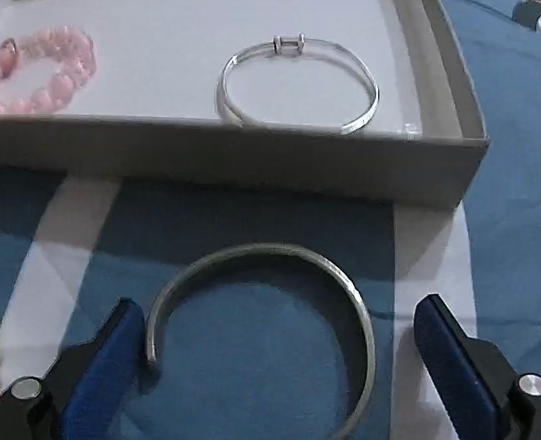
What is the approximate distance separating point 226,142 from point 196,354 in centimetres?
6.4

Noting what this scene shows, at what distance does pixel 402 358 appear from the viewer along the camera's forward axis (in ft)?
0.370

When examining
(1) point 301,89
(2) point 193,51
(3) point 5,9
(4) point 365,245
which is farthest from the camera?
(3) point 5,9

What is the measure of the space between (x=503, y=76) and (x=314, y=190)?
14.1cm

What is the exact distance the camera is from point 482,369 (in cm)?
7.6

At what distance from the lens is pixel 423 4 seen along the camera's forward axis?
193 millimetres

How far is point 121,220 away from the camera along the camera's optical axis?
0.466ft

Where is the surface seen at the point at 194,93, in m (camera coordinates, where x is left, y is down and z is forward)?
(0.035, -0.057, 0.179)

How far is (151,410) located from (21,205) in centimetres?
9.9

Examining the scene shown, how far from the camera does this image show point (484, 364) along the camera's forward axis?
7.7cm

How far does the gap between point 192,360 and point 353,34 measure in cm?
18.2

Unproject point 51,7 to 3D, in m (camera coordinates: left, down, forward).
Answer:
(0.168, -0.158, 0.250)

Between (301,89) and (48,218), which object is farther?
(301,89)

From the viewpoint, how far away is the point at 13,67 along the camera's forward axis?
0.198 metres

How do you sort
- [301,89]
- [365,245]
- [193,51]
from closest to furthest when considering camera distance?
[365,245] < [301,89] < [193,51]

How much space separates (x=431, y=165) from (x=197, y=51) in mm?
138

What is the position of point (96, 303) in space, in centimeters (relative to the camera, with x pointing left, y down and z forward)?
(5.7, 2.8, 12.4)

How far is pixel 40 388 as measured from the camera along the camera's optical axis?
0.226 ft

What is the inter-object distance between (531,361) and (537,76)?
0.169 m

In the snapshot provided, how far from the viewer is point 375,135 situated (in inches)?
4.54

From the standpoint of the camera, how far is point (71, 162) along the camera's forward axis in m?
0.146

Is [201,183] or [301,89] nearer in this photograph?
[201,183]
